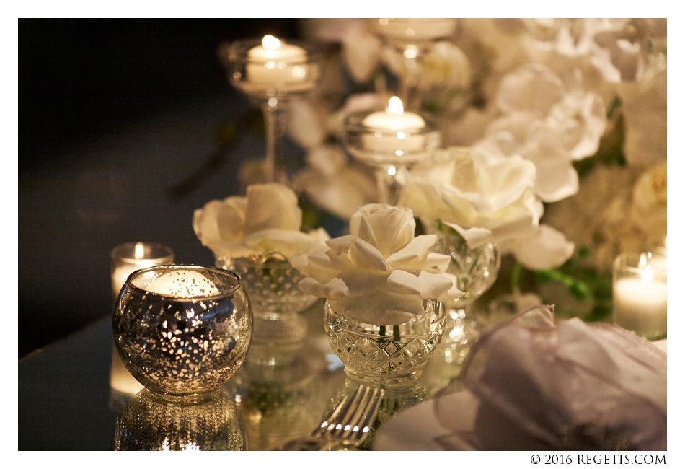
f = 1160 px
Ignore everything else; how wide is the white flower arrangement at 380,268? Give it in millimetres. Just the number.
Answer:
81
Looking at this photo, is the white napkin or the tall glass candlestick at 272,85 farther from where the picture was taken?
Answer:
tall glass candlestick
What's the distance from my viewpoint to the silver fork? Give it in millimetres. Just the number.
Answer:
677
